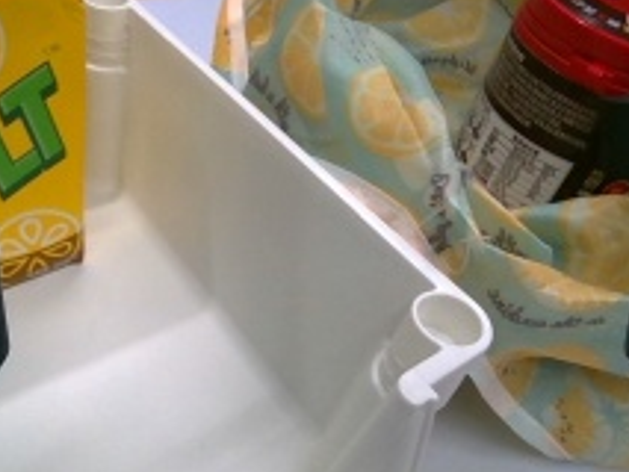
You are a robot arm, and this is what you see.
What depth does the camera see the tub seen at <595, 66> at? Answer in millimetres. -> 182 millimetres
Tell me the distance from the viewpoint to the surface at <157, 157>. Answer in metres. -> 0.243 metres
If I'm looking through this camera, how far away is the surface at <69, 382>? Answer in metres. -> 0.201 metres
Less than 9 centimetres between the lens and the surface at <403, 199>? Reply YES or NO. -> NO
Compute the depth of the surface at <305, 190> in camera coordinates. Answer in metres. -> 0.185 metres
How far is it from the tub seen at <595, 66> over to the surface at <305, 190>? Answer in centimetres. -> 8.7 centimetres
